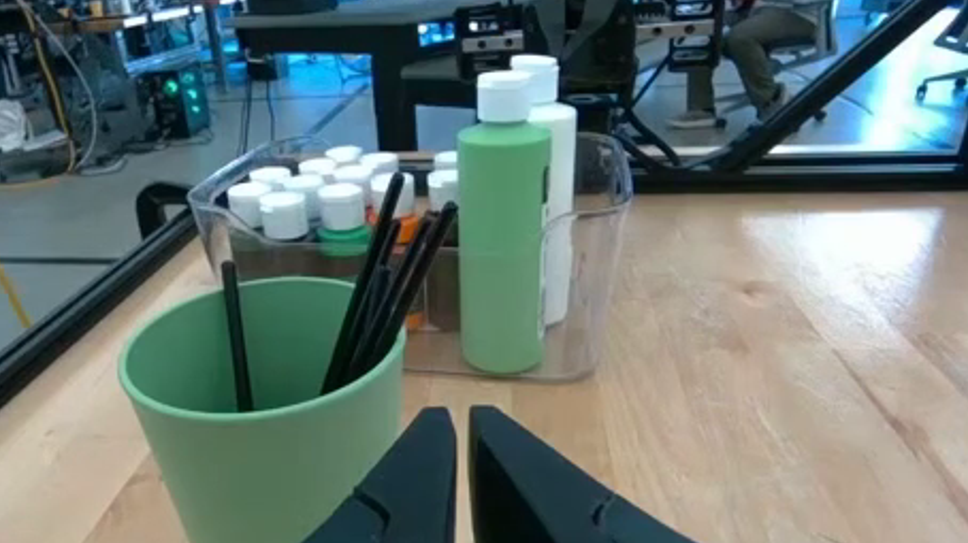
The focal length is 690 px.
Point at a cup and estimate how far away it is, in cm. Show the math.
Position in the image: (263, 469)
Endpoints: (161, 463), (402, 361)
Span in pixels = sqrt((402 - 161)**2 + (463 - 361)**2) = 262 px
Real span ~ 7.4 cm
Distance = focal length * real span / span in pixels = 690 * 7.4 / 262 = 19.5 cm
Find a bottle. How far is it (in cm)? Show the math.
Position in the image: (504, 143)
Endpoints: (504, 71), (504, 373)
Span in pixels = 373 - 71 = 302 px
Real span ~ 16.4 cm
Distance = focal length * real span / span in pixels = 690 * 16.4 / 302 = 37.5 cm
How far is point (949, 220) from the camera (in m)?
0.57
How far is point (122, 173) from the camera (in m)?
4.04
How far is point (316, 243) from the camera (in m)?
0.40
